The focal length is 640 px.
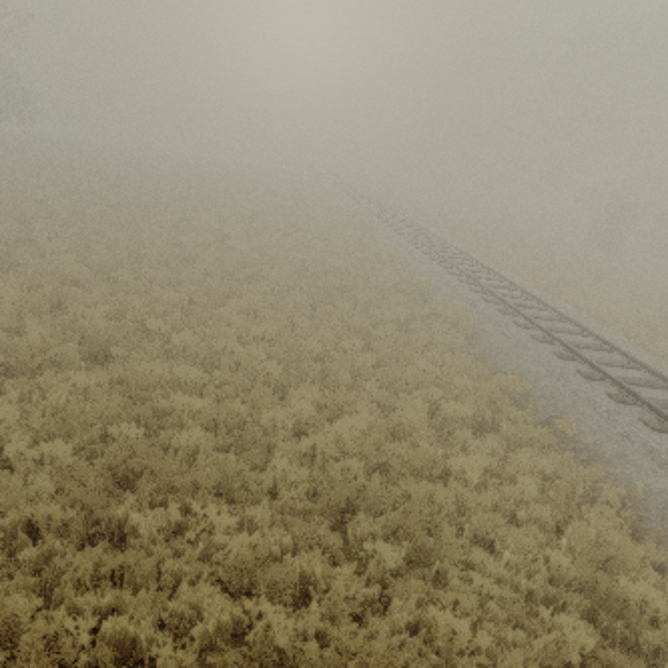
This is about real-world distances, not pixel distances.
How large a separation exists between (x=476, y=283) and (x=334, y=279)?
210 inches

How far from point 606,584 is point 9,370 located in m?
9.70

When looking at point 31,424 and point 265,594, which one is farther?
point 31,424

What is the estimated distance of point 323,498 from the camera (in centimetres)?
847

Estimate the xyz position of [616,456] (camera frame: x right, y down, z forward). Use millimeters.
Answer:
(4815, 2089, 11695)

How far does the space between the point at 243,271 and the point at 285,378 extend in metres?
8.78

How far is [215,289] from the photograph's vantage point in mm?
18291

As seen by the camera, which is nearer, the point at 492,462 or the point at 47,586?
the point at 47,586

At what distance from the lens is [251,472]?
343 inches

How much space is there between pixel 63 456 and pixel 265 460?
3.00 metres

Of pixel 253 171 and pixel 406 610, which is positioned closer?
pixel 406 610

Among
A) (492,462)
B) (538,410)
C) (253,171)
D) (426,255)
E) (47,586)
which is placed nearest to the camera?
(47,586)

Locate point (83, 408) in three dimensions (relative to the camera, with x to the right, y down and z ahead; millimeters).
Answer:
(-3994, 1169, 9872)

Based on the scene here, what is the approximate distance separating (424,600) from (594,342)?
12770 millimetres

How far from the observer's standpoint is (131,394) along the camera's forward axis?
1088 cm

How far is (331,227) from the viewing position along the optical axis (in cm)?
3185

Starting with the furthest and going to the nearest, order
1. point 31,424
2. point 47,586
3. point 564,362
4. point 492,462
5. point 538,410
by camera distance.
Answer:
point 564,362 > point 538,410 > point 492,462 > point 31,424 > point 47,586

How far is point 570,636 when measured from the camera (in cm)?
688

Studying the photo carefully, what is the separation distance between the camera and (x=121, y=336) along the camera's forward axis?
512 inches
